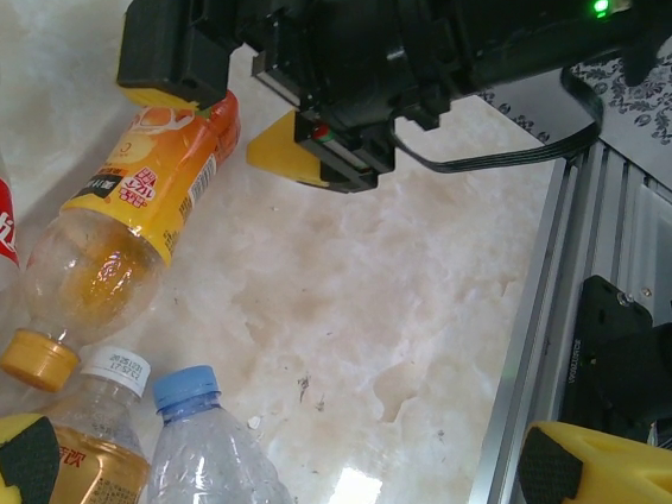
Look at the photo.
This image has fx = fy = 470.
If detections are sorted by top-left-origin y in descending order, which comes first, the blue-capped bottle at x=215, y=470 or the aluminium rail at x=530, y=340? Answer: the blue-capped bottle
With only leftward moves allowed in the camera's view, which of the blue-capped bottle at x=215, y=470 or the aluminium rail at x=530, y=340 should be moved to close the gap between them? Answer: the aluminium rail
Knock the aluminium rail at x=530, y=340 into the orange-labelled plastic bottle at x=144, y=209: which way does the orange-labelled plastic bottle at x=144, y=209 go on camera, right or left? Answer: left
